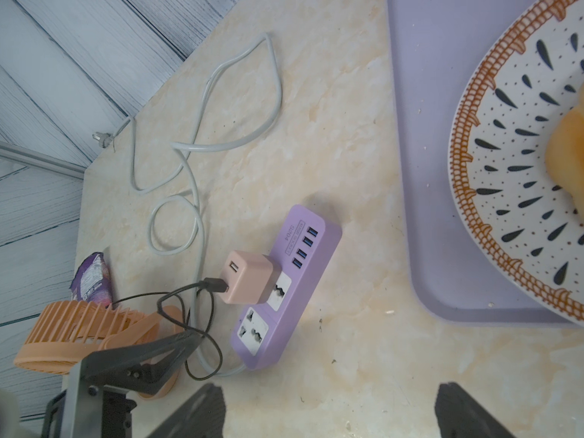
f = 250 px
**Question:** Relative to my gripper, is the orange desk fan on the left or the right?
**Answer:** left

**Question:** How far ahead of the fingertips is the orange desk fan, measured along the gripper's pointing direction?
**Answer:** around 147 mm

